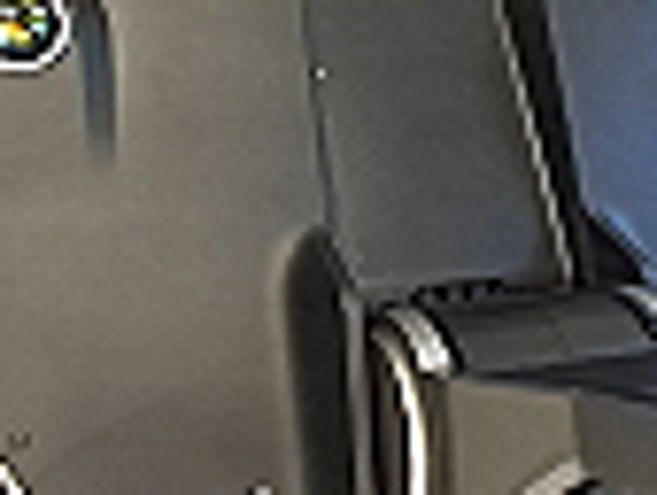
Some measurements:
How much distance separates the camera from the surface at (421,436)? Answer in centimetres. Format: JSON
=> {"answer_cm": 35.7}
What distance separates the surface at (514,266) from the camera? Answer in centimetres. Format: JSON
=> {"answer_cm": 51.5}
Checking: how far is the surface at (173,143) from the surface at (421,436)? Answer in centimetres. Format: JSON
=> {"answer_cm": 22.7}
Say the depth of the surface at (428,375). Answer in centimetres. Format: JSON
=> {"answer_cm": 35.7}
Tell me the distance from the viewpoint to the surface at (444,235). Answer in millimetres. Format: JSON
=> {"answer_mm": 502}
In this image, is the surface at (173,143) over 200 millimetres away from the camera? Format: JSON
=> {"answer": true}
